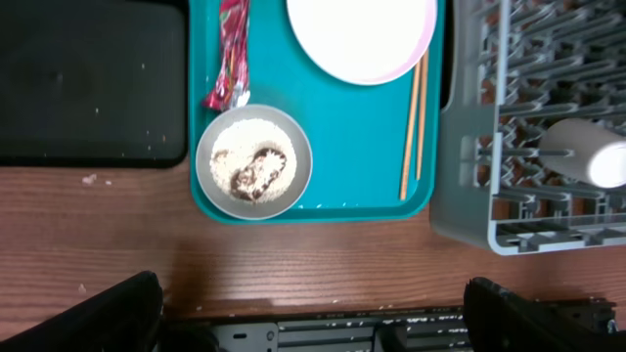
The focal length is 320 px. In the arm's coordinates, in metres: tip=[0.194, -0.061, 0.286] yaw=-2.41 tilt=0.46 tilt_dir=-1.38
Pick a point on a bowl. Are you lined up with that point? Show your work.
Bowl: pixel (246, 210)
Spot straight below the gripper: (254, 191)
Error right in the image ~ -0.008 m
Error up in the image ~ -0.021 m
Image right, in the arm's axes = (cos(yaw), sin(yaw)) = (cos(-2.41), sin(-2.41)) = (-0.744, -0.668)
Image up, in the arm's axes = (-sin(yaw), cos(yaw)) = (0.668, -0.744)
Move = error right * image right + error up * image up = -0.008 * (-0.744, -0.668) + (-0.021) * (0.668, -0.744) = (-0.008, 0.021) m
Target = tip + move = (0.194, -0.061) + (-0.008, 0.021) = (0.186, -0.040) m
Length of the move = sqrt((-0.008)**2 + 0.021**2) = 0.022 m
Lined up (within 0.02 m)? 0.022 >= 0.02, so no
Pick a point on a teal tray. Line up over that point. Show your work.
Teal tray: pixel (350, 116)
Spot straight below the gripper: (254, 191)
Error right in the image ~ 0.121 m
Error up in the image ~ 0.089 m
Image right, in the arm's axes = (cos(yaw), sin(yaw)) = (cos(-2.41), sin(-2.41)) = (-0.744, -0.668)
Image up, in the arm's axes = (-sin(yaw), cos(yaw)) = (0.668, -0.744)
Move = error right * image right + error up * image up = 0.121 * (-0.744, -0.668) + 0.089 * (0.668, -0.744) = (-0.031, -0.147) m
Target = tip + move = (0.194, -0.061) + (-0.031, -0.147) = (0.163, -0.208) m
Length of the move = sqrt((-0.031)**2 + (-0.147)**2) = 0.150 m
Lined up to begin with (within 0.02 m)? 0.150 >= 0.02, so no
